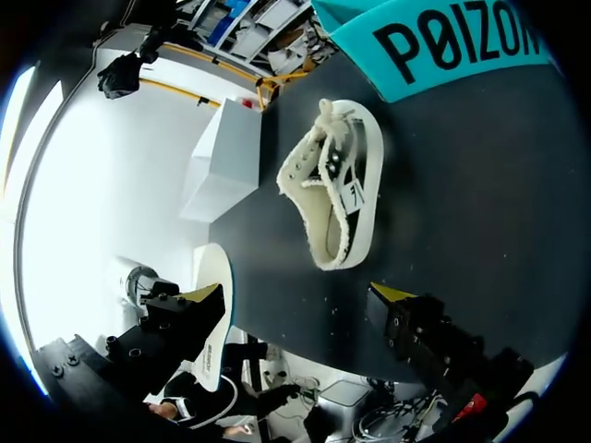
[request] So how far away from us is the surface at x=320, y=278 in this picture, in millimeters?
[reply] 304
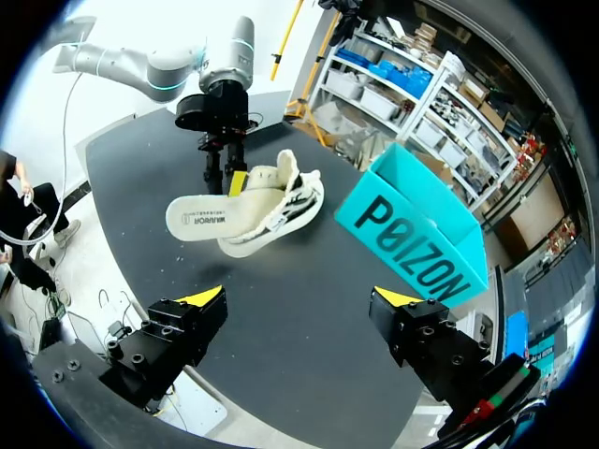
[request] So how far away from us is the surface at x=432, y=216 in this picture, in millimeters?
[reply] 543
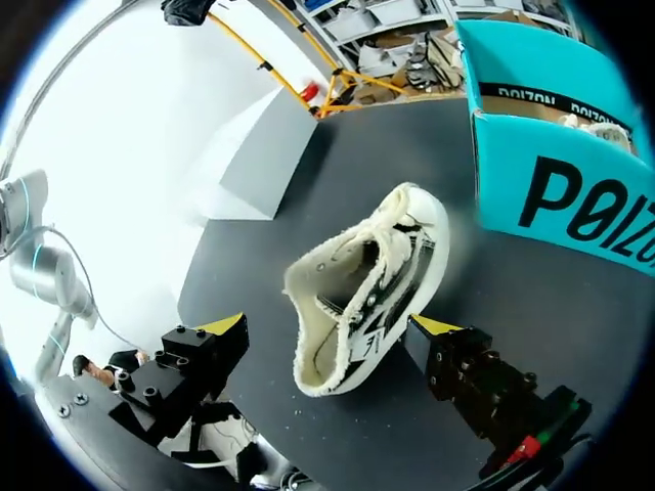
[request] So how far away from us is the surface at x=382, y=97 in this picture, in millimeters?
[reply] 1574
